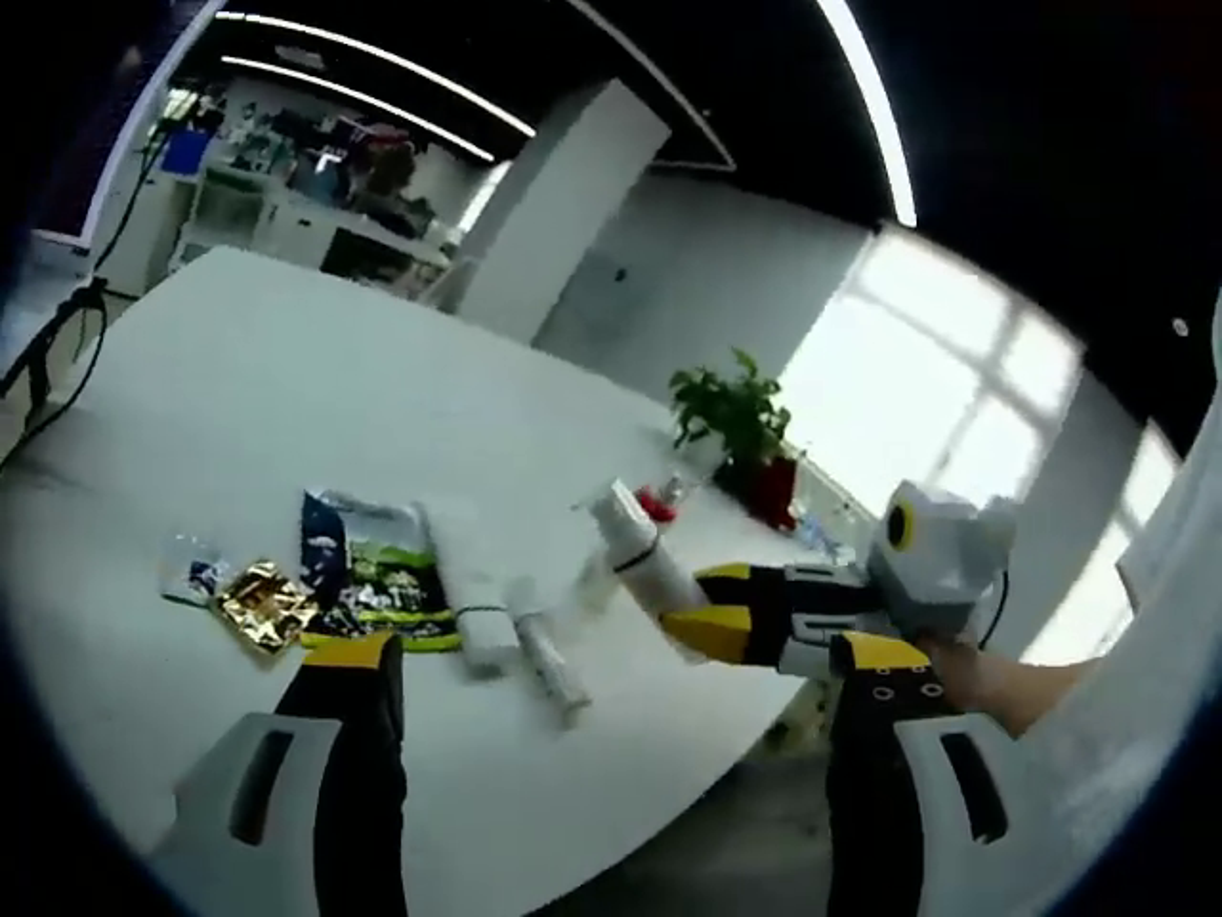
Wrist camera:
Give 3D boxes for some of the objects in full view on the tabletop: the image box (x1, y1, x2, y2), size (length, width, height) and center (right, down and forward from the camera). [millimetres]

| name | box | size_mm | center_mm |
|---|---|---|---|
| white tube | [426, 502, 519, 674] | [178, 49, 30] | [-120, 97, 315] |

